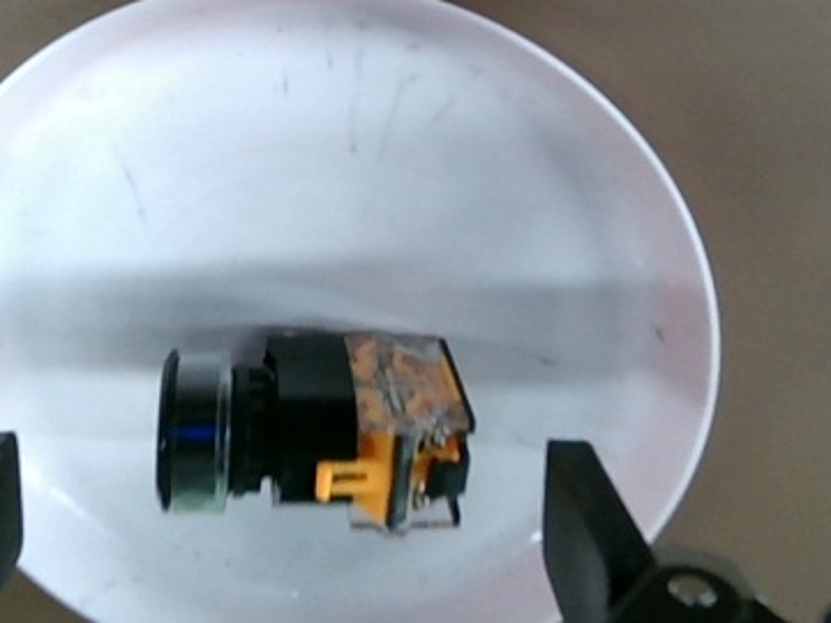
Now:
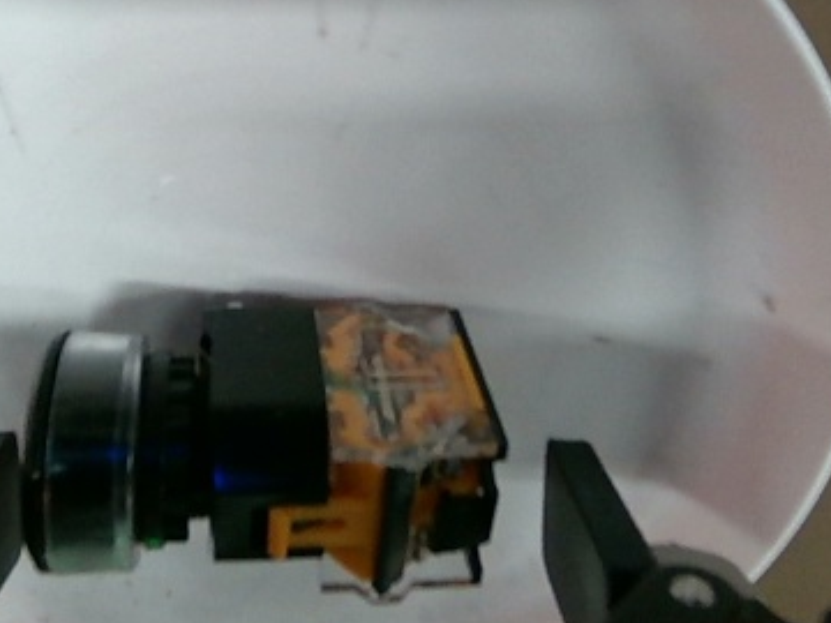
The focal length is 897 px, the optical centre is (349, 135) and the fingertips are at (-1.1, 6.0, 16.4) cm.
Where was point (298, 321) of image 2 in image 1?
[335, 345]
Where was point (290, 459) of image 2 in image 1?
[331, 434]
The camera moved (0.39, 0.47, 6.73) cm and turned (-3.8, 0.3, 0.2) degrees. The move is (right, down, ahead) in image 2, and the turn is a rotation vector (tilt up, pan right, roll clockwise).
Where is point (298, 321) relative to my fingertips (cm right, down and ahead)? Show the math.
Same point in image 1: (335, 345)
Lens distortion: small
With the camera's turn undone = (335, 345) rotated by (3.8, -0.3, -0.2) degrees = (331, 283)
Shift in y = 283 − 321 = -38 px
Pixels from centre = 283 − 135 = 148 px
Depth = (focal length × move down − pixels from centre × move ahead) ÷ shift = (897 × 0.47 − 148 × 6.73) ÷ (-38) = (421.59 − 996.04) ÷ (-38) = -574.45 ÷ (-38) = 15.1 cm
Right of the camera = (x − centre x) × depth ÷ focal length = (298 − 349) × 15.1 ÷ 897 = -0.9 cm
Down from the camera = (y − centre y) × depth ÷ focal length = (321 − 135) × 15.1 ÷ 897 = 3.1 cm
Offset = (right, down, depth) − fingertips = (-0.9, 3.1, 15.1) − (-1.1, 6.0, 16.4) = (0.2, -2.9, -1.3) cm
Between the fingers? no
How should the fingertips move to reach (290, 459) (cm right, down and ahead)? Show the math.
Same point in image 1: (331, 434)
Lens distortion: small
With the camera's turn undone = (331, 434) rotated by (3.8, -0.3, -0.2) degrees = (328, 369)
Shift in y = 369 − 459 = -90 px
Pixels from centre = 369 − 135 = 234 px
Depth = (focal length × move down − pixels from centre × move ahead) ÷ shift = (897 × 0.47 − 234 × 6.73) ÷ (-90) = (421.59 − 1574.82) ÷ (-90) = -1153.23 ÷ (-90) = 12.8 cm
Right of the camera = (x − centre x) × depth ÷ focal length = (290 − 349) × 12.8 ÷ 897 = -0.8 cm
Down from the camera = (y − centre y) × depth ÷ focal length = (459 − 135) × 12.8 ÷ 897 = 4.6 cm
Offset = (right, down, depth) − fingertips = (-0.8, 4.6, 12.8) − (-1.1, 6.0, 16.4) = (0.3, -1.4, -3.6) cm
Between the fingers? maybe
